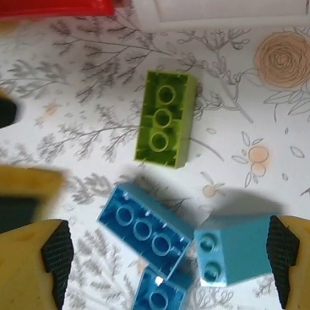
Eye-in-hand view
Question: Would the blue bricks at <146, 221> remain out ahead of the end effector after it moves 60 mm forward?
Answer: yep

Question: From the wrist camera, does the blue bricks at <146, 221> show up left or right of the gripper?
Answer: left

